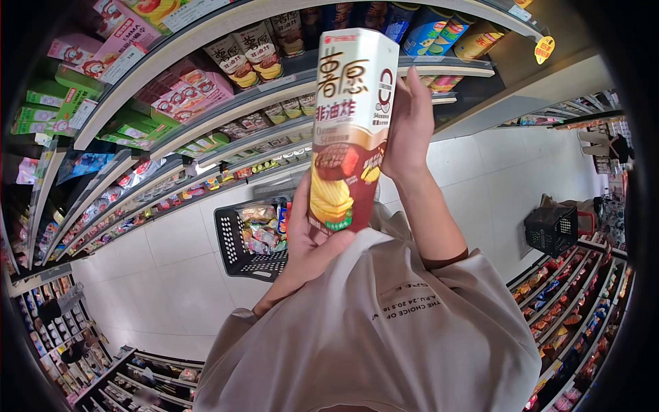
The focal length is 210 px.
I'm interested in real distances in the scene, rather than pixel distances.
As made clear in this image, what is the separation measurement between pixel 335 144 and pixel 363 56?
0.273 ft

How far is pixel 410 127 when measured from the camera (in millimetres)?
169

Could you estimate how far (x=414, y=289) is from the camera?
0.235 m

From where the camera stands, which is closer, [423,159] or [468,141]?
[423,159]

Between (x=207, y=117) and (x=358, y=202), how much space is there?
1.618ft

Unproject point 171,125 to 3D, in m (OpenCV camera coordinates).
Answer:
(-0.394, -0.246, 0.422)

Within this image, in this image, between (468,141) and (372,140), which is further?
(468,141)

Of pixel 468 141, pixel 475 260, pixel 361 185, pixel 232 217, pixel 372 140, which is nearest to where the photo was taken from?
pixel 372 140

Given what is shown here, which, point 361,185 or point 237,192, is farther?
point 237,192

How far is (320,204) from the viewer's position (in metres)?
0.223

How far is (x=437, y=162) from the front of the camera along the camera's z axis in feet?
4.745

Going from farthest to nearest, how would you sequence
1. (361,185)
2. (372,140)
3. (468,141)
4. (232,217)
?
1. (468,141)
2. (232,217)
3. (361,185)
4. (372,140)

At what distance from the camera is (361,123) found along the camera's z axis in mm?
160

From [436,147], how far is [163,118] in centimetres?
167.3

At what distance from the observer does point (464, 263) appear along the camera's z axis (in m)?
0.267

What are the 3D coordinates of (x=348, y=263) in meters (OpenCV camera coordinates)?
(0.047, 0.072, 0.322)

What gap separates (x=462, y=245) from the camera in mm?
288

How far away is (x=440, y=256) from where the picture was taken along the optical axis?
0.972ft

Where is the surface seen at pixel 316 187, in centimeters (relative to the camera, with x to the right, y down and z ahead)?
(-0.2, -3.1, 21.9)

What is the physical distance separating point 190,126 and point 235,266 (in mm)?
816

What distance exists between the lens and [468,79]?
1.889ft

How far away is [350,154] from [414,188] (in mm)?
96

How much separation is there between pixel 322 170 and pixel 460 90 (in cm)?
92.4
